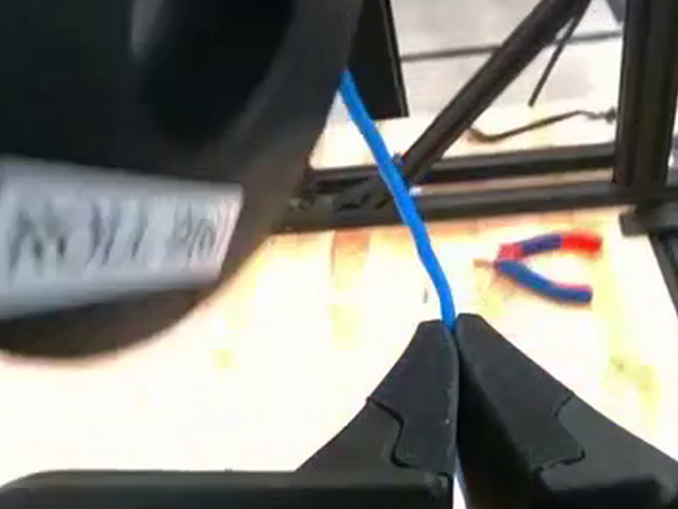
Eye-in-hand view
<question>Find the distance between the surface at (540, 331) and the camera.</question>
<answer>Looks like 432 millimeters.</answer>
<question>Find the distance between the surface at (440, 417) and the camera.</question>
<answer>Looks like 68 millimeters.</answer>
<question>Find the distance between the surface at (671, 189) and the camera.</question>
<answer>Looks like 480 millimeters.</answer>
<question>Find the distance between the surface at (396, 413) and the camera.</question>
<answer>Looks like 69 millimeters.</answer>
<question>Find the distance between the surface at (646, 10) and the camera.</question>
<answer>Looks like 394 millimeters.</answer>
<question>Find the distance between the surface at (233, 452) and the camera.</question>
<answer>Looks like 414 millimeters.</answer>
